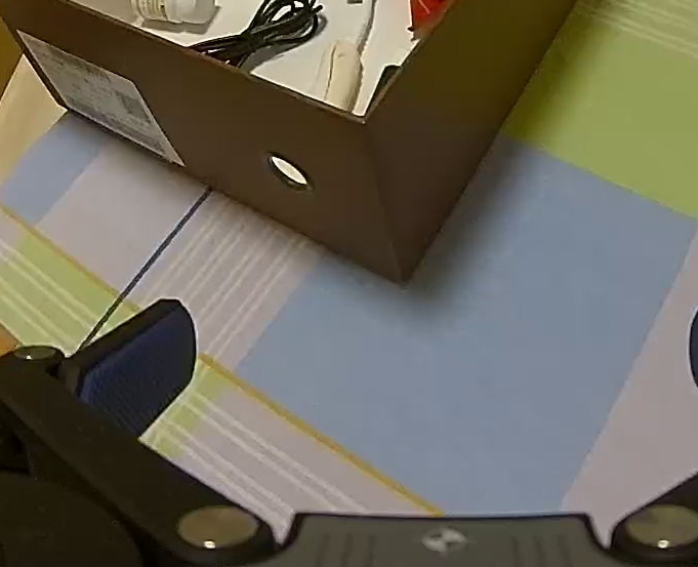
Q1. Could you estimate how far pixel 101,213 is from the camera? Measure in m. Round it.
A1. About 0.39 metres from the camera.

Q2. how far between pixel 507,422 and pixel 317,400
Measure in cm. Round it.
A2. Roughly 8 centimetres.

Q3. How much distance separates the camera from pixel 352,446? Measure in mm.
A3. The depth is 321 millimetres.

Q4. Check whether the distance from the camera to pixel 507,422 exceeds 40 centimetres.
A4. no

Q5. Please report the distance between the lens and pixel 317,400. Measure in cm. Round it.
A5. Approximately 33 centimetres.

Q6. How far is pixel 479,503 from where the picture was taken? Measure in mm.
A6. Close to 303 millimetres.

